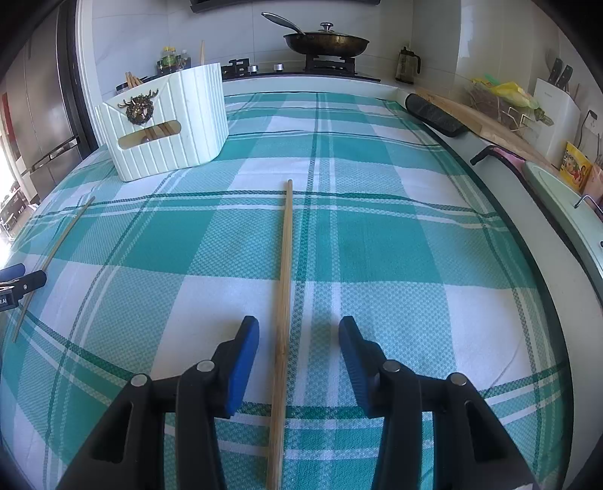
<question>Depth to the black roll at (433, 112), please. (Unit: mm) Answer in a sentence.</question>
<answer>Along the camera's viewing axis, the black roll at (433, 112) is 307 millimeters out.</answer>
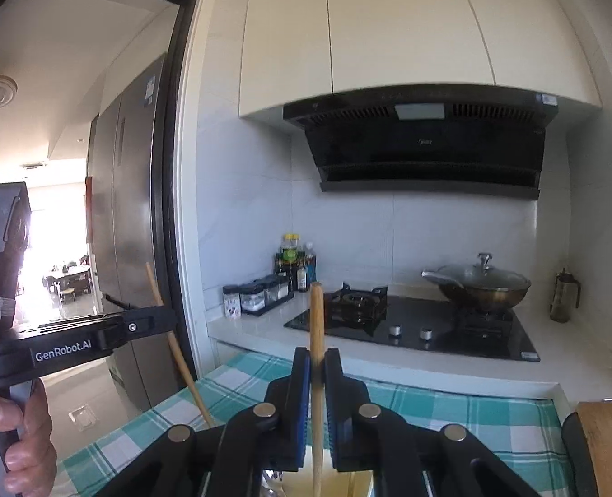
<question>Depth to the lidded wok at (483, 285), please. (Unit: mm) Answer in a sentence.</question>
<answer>Along the camera's viewing axis, the lidded wok at (483, 285) is 616 millimeters out.</answer>
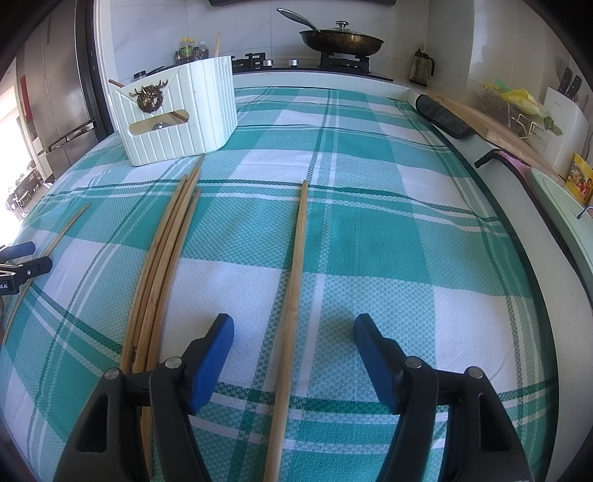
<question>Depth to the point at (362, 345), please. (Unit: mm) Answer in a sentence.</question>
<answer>Along the camera's viewing axis, the point at (362, 345) is 99 millimeters out.</answer>
